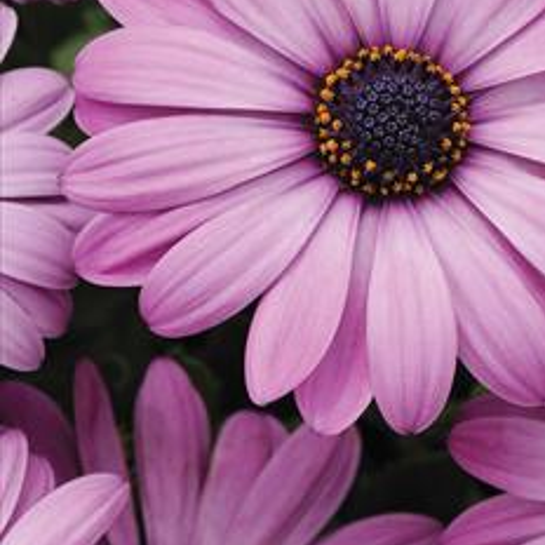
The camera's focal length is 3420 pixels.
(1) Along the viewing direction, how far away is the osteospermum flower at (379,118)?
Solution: 13.3 in
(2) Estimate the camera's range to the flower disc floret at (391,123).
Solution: 13.3 in
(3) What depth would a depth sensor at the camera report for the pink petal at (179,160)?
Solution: 12.9 in
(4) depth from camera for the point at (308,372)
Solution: 12.5 in
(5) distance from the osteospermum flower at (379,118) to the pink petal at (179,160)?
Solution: 0.9 in
